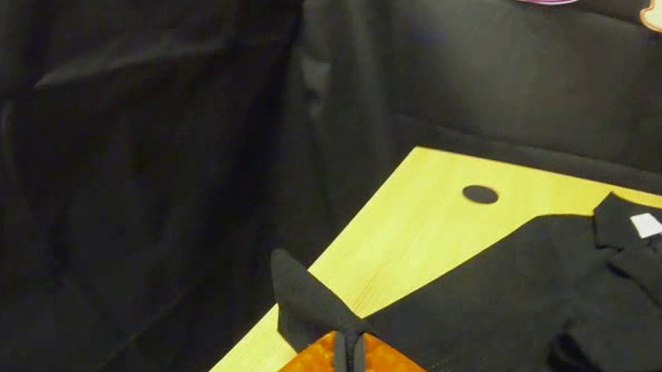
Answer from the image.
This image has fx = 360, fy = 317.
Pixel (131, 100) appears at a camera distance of 35.1 cm.
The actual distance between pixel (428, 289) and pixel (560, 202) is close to 27.3 cm.
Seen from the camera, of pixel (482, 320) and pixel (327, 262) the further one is pixel (327, 262).
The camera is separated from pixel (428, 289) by 30.0 cm.
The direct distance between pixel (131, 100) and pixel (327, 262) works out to 30.6 cm.
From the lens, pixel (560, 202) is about 41.7 cm away.
